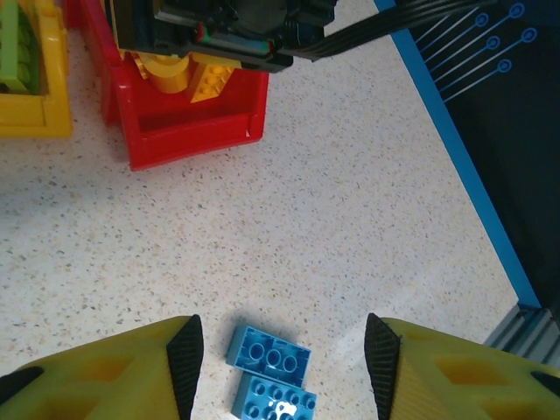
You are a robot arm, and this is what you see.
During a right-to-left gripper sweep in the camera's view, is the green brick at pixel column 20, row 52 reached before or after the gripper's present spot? after
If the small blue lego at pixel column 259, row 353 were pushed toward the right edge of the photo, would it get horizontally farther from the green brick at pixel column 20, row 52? yes
